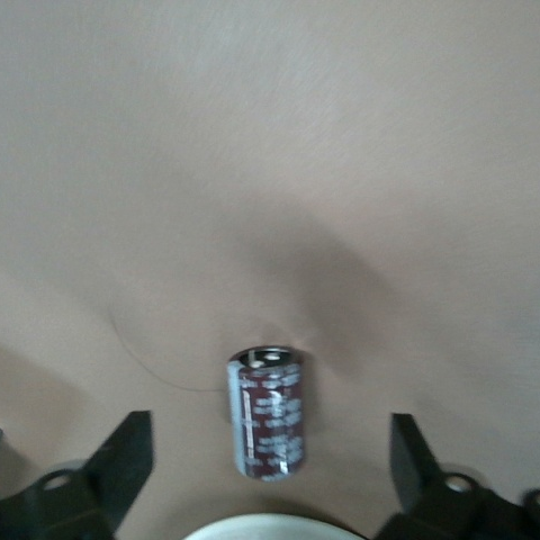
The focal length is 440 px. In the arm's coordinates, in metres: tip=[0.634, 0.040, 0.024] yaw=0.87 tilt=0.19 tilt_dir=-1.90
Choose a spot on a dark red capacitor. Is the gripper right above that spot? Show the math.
Dark red capacitor: pixel (267, 428)
Going straight down, the gripper lands at: (273, 433)
Error right in the image ≈ -0.003 m
Error up in the image ≈ 0.002 m
Image right, in the arm's axes = (cos(yaw), sin(yaw)) = (cos(0.87), sin(0.87)) = (0.645, 0.764)
Image up, in the arm's axes = (-sin(yaw), cos(yaw)) = (-0.764, 0.645)
Move = error right × image right + error up × image up = -0.003 × (0.645, 0.764) + 0.002 × (-0.764, 0.645) = (-0.003, -0.001) m
Goal = tip + move = (0.634, 0.040) + (-0.003, -0.001) = (0.631, 0.039) m
Length of the move = √((-0.003)² + (-0.001)²) = 0.003 m
Lined up (within 0.02 m)? 0.003 < 0.02, so yes
